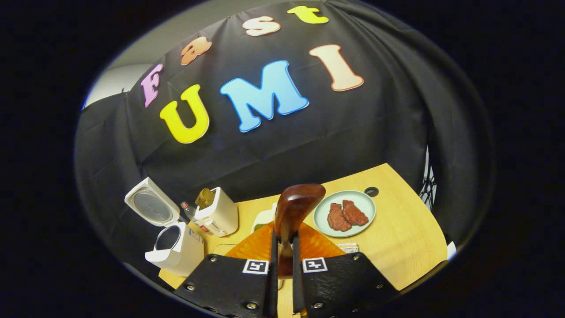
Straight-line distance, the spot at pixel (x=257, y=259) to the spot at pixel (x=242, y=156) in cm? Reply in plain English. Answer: The spot at pixel (x=242, y=156) lies at a distance from the spot at pixel (x=257, y=259) of about 65.0 centimetres.
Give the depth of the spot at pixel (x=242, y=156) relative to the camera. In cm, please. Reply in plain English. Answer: In this image, the depth of the spot at pixel (x=242, y=156) is roughly 68.3 centimetres.
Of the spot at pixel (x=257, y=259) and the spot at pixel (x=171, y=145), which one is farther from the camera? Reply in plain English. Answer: For the spot at pixel (x=171, y=145) versus the spot at pixel (x=257, y=259), the deeper object is the spot at pixel (x=171, y=145).
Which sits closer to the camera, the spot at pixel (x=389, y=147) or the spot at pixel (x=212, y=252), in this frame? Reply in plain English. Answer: In the comparison between the spot at pixel (x=389, y=147) and the spot at pixel (x=212, y=252), the closer to the camera is the spot at pixel (x=212, y=252).
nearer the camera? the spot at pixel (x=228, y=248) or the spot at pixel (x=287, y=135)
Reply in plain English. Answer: When the spot at pixel (x=228, y=248) and the spot at pixel (x=287, y=135) are compared by distance to the camera, the closer is the spot at pixel (x=228, y=248).
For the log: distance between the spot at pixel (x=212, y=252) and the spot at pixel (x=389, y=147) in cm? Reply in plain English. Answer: Straight-line distance, the spot at pixel (x=212, y=252) to the spot at pixel (x=389, y=147): 99.5 centimetres.
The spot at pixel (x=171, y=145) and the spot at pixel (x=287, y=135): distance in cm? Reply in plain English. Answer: As the crow flies, the spot at pixel (x=171, y=145) to the spot at pixel (x=287, y=135) is 67.8 centimetres.
